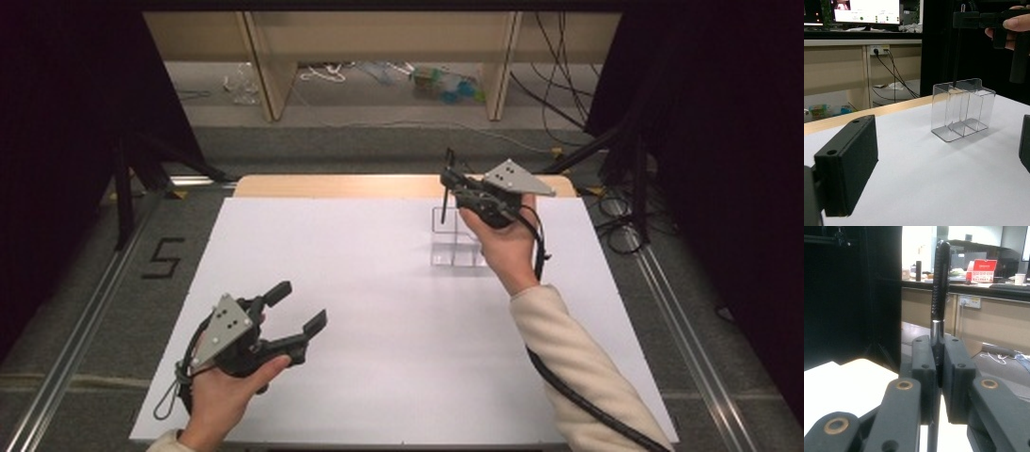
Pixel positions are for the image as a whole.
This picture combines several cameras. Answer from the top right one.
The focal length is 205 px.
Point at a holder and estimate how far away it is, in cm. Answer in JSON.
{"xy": [962, 109], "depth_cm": 38.9}
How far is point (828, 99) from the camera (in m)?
2.189
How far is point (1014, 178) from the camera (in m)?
0.318
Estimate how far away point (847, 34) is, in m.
1.389
